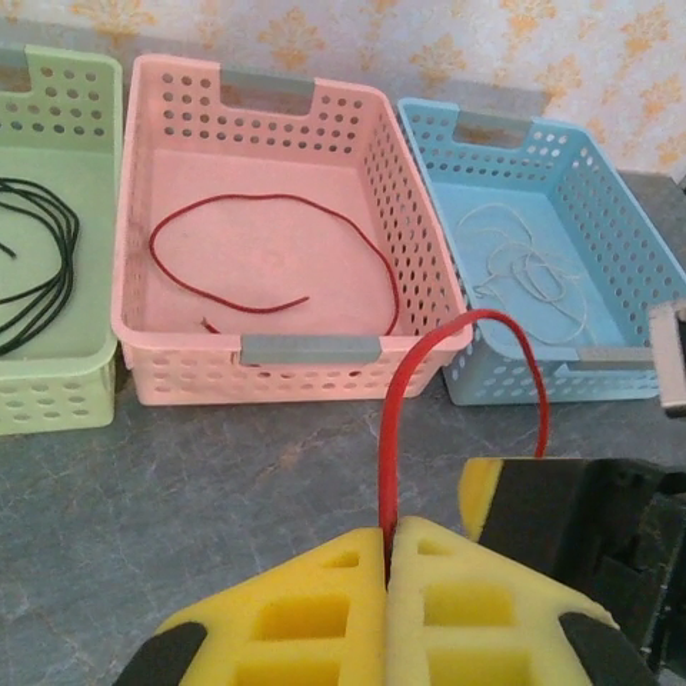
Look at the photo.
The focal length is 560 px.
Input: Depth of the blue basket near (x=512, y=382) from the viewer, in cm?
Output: 39.5 centimeters.
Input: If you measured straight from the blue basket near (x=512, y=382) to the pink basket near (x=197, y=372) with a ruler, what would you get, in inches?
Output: 8.2 inches.
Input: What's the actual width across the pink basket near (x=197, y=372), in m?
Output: 0.213 meters.
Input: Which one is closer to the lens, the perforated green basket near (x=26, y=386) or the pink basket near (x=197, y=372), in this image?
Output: The perforated green basket.
